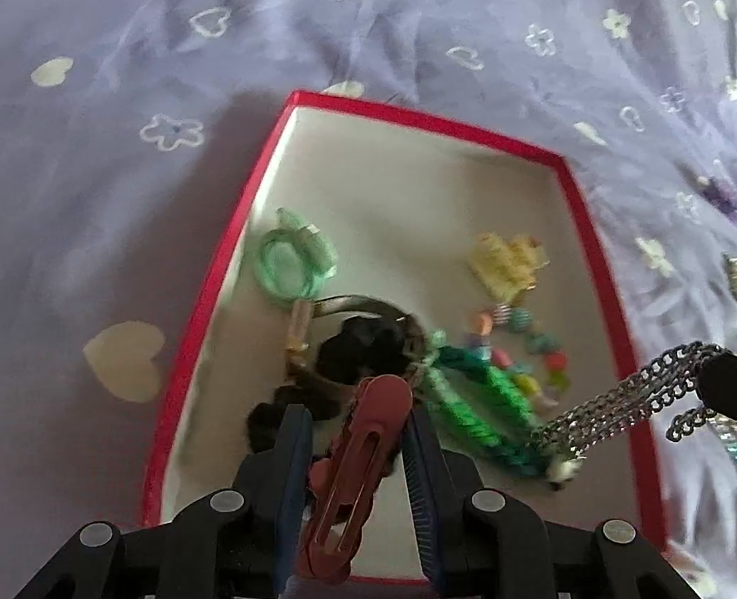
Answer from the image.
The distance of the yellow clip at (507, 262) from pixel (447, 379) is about 73 mm.
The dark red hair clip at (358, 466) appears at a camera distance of 108 mm.
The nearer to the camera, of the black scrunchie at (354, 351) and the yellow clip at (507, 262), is the black scrunchie.
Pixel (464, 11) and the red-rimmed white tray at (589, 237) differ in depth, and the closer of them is the red-rimmed white tray at (589, 237).
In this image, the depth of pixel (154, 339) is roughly 175 mm.
